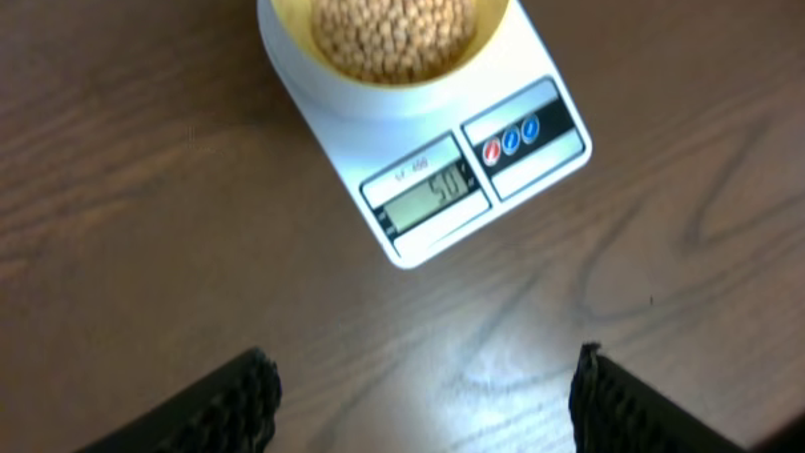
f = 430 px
> Tell me if the pale-yellow bowl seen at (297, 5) is further right than the fingers.
No
> Camera distance of the scale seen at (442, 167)? Answer in a sentence.
I'd say 26.9 cm.
> Compute the distance along the gripper's forward axis from the finger tips to the pale-yellow bowl. Tell me briefly.
Something like 17.5 cm.
> Which way is the scale from the fingertips, left or right, and how far? Tell me briefly.
Probably 0.9 cm right.
